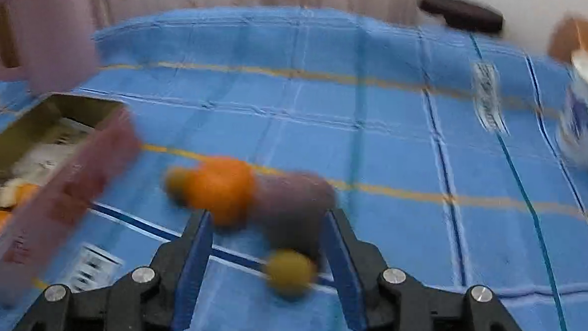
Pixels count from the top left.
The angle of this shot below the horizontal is 43°.
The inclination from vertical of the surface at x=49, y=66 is 6°.
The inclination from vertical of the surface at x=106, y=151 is 4°.
